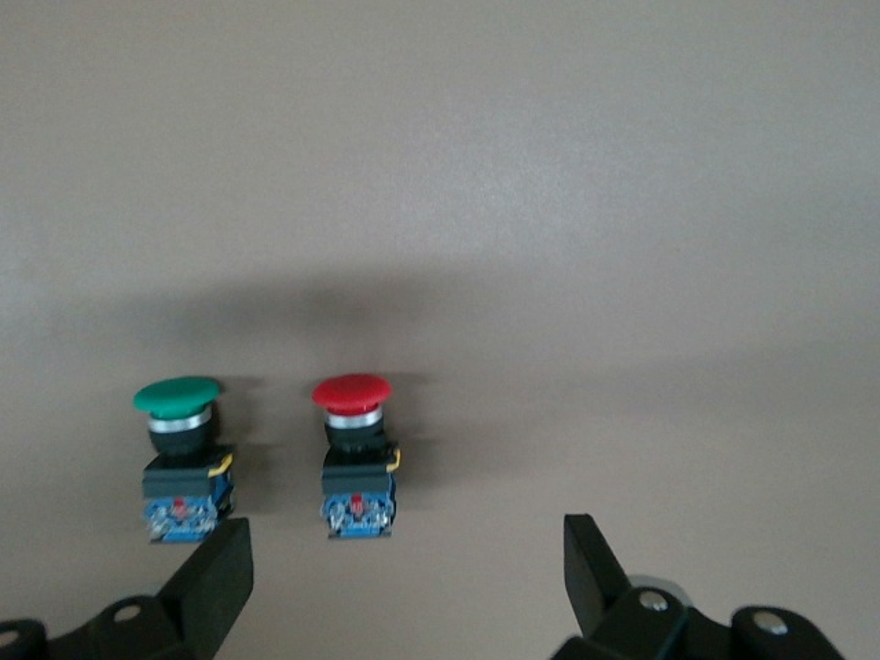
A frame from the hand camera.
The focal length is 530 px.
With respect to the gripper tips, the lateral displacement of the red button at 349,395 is 3.3 centimetres left.
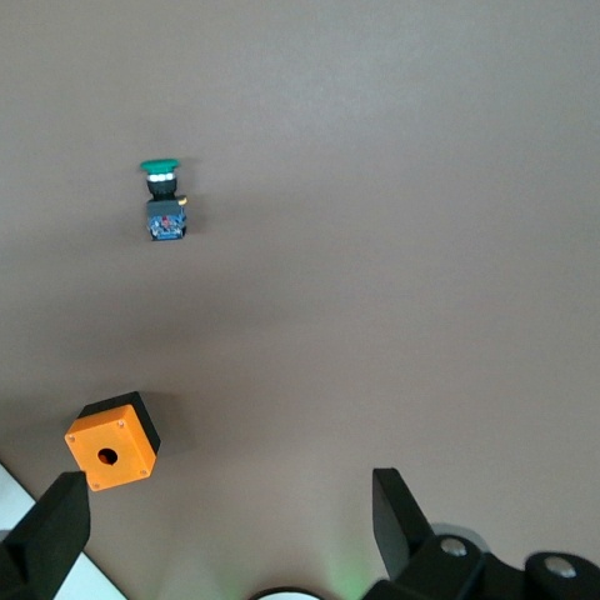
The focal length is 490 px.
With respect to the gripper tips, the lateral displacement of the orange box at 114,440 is 14.7 centimetres left.
